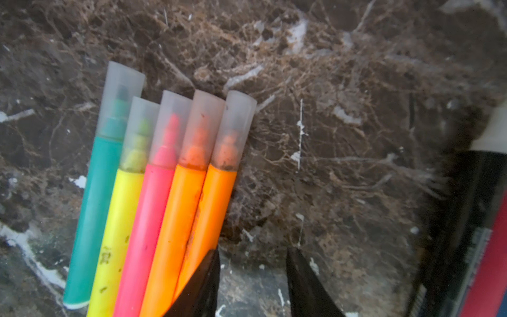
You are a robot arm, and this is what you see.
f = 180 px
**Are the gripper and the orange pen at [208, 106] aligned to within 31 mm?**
No

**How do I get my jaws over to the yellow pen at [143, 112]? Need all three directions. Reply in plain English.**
Your fingertips get to the yellow pen at [143, 112] if you move the hand 57 mm left, 66 mm up and 29 mm forward.

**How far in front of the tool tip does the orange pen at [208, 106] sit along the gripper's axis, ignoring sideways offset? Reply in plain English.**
The gripper's remaining advance to be level with the orange pen at [208, 106] is 26 mm.

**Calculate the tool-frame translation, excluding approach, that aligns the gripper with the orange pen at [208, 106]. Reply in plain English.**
Aligning the claw with the orange pen at [208, 106] in the gripper's own frame takes 22 mm left and 70 mm up.

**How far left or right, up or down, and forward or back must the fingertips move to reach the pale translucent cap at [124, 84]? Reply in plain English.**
For the jaws to reach the pale translucent cap at [124, 84], they need to travel 69 mm left, 78 mm up and 37 mm forward.

